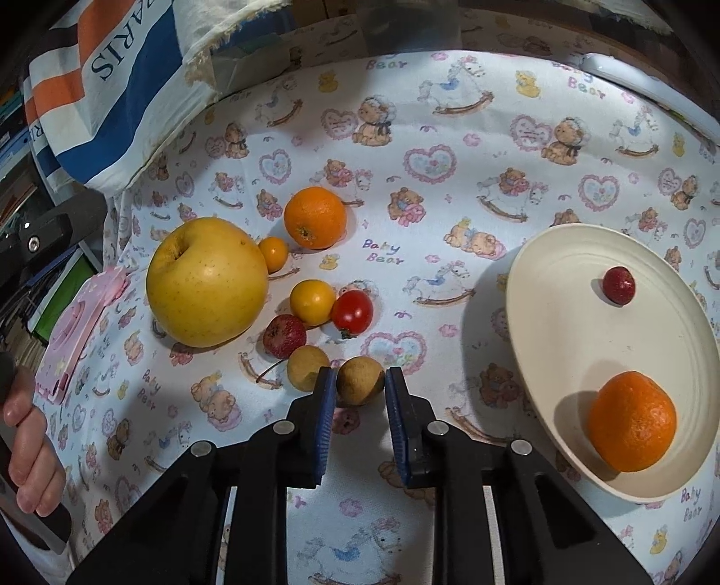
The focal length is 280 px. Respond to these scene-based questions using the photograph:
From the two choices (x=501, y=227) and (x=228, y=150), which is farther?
(x=228, y=150)

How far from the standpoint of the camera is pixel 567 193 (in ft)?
0.486

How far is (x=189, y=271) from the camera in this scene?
0.418 feet

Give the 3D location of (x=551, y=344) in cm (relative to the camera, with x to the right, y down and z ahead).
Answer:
(10.6, 2.3, 12.5)

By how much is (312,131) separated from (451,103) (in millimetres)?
106

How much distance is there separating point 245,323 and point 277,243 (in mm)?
76

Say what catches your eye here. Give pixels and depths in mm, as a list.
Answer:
- small tan fruit (360, 380): 119 mm
- plate (563, 360): 119 mm

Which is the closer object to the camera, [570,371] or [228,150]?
[570,371]

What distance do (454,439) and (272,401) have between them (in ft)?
0.357

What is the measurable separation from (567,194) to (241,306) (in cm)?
23.6

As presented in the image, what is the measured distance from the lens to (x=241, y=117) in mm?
183

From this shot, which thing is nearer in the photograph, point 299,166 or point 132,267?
point 299,166

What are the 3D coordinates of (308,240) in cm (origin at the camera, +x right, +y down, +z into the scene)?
(-4.1, -5.0, 21.0)

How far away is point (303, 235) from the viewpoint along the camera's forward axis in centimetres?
20.8

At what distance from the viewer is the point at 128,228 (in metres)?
0.338

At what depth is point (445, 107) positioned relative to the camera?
13.6 cm

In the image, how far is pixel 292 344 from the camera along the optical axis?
14.9 cm

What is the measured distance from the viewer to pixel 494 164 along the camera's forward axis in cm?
15.4
